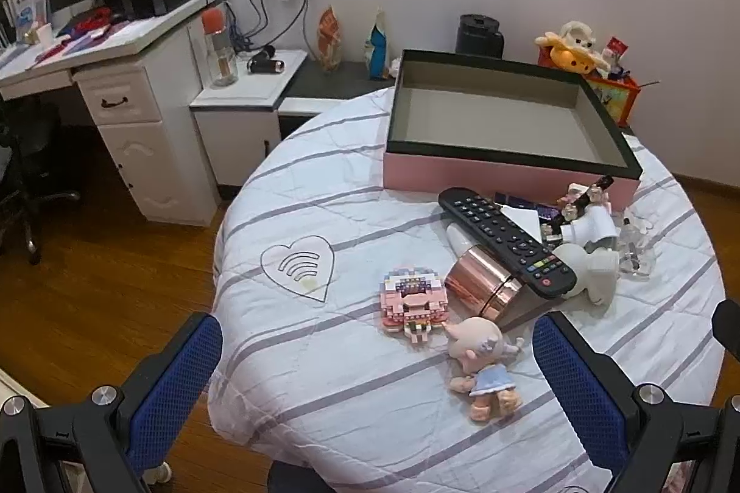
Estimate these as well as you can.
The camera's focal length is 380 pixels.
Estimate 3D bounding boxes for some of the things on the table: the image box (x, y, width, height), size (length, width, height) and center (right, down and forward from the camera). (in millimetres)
- plush doll: [444, 317, 80, 105], [68, 46, 50], [79, 82, 238] mm
- pink building block toy: [380, 268, 68, 76], [56, 53, 22], [33, 43, 286] mm

